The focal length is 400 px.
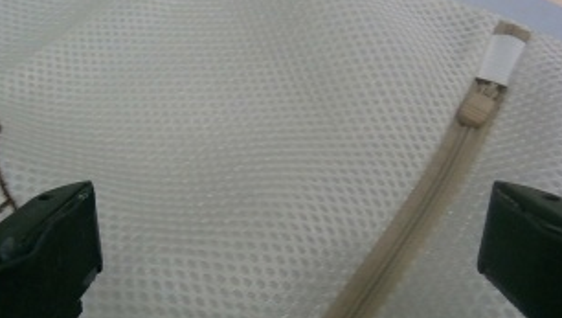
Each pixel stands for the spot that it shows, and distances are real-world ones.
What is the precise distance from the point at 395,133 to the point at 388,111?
0.010m

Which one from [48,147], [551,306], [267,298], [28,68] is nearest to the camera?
[551,306]

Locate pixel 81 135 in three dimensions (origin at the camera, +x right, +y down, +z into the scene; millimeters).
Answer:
(-81, -10, 156)

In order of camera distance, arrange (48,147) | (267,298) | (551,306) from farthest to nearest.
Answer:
1. (48,147)
2. (267,298)
3. (551,306)

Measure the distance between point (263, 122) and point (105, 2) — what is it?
0.103m

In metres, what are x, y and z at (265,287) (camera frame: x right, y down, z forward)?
(-0.005, 0.042, 0.129)

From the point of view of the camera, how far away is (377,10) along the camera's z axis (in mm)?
190

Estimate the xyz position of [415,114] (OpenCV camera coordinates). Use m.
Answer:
(0.055, -0.018, 0.167)

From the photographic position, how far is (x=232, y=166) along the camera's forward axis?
153 millimetres

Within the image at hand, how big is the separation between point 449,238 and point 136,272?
10.8 cm

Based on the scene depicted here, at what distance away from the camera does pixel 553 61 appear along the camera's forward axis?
178mm

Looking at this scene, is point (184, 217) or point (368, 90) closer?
point (184, 217)

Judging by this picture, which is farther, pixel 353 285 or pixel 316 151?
pixel 316 151

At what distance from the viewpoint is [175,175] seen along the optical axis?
0.149 metres

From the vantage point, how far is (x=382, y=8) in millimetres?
191

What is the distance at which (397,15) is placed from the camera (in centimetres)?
19.0

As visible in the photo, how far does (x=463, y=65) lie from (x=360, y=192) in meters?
0.078

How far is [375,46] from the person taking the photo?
18.0 cm

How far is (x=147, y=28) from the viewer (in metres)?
0.186

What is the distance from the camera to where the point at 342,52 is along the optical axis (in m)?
0.180

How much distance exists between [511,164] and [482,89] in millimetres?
36

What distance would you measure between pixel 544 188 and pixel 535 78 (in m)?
0.051

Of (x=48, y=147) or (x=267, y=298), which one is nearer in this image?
(x=267, y=298)
